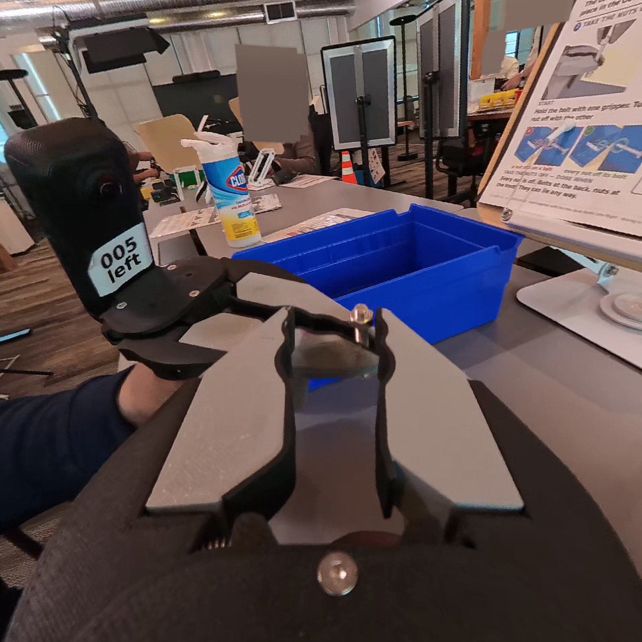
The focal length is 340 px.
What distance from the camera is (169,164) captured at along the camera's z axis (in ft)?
5.76

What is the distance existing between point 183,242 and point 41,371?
1.65 metres

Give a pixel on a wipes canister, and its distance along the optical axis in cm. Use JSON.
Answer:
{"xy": [231, 197], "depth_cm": 77.9}

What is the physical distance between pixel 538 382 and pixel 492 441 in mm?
283

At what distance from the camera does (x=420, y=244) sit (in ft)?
1.69

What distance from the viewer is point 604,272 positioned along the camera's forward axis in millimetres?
400

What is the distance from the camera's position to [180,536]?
0.06m

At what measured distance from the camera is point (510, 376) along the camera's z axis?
31.3cm

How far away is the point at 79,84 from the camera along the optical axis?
1268 mm

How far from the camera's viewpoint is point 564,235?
287 millimetres

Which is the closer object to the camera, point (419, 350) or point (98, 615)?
point (98, 615)

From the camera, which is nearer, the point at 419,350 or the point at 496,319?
the point at 419,350

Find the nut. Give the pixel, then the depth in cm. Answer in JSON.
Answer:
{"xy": [360, 318], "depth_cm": 14.2}

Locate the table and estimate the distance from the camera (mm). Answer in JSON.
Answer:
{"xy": [585, 440], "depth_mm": 243}

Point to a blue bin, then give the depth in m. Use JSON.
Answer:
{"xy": [421, 284], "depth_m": 0.320}

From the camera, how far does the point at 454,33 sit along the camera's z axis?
884 millimetres

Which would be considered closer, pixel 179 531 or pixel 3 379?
pixel 179 531

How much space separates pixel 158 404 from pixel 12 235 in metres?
6.24

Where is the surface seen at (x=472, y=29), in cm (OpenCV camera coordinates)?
(227.8, -432.1, 519.0)

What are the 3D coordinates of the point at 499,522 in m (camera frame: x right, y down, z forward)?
(0.032, 0.036, 0.056)
